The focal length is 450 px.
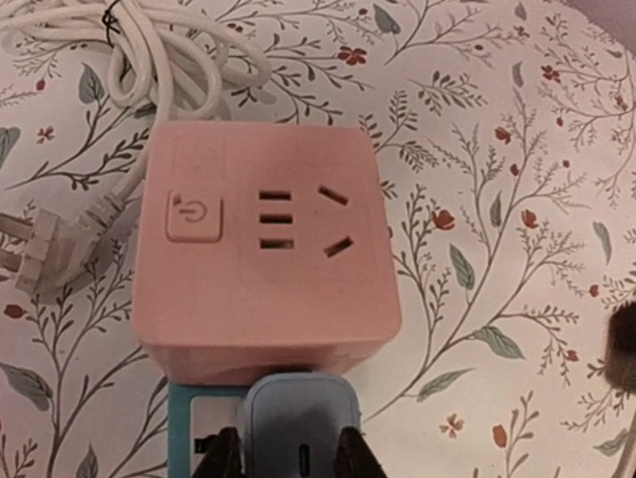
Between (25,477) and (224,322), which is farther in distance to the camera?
(25,477)

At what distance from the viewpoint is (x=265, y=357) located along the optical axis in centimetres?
10.0

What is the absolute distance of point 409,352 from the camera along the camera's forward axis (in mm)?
192

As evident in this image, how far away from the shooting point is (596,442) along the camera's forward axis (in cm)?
18.9

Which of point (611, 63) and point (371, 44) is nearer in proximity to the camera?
point (371, 44)

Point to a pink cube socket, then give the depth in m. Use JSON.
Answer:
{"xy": [258, 248], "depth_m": 0.100}

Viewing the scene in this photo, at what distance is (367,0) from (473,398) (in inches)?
10.30

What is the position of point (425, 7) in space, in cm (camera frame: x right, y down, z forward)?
(8.2, -16.9, 30.0)

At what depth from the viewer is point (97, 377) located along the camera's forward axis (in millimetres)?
161

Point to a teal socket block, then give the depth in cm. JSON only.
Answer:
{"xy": [186, 425], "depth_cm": 13.1}

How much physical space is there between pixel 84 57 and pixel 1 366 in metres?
0.175

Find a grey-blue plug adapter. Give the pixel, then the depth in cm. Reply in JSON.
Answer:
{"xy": [294, 454], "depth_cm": 9.7}

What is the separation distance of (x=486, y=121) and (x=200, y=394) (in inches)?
8.81

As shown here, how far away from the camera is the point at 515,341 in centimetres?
20.3

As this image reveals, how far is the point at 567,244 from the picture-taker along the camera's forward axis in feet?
0.768

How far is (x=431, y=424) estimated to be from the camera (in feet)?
0.591

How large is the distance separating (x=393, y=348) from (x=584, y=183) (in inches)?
6.88

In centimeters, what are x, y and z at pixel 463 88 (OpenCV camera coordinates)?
(9.4, -9.4, 26.8)

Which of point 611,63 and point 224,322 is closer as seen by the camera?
point 224,322

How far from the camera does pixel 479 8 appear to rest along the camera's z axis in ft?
1.038
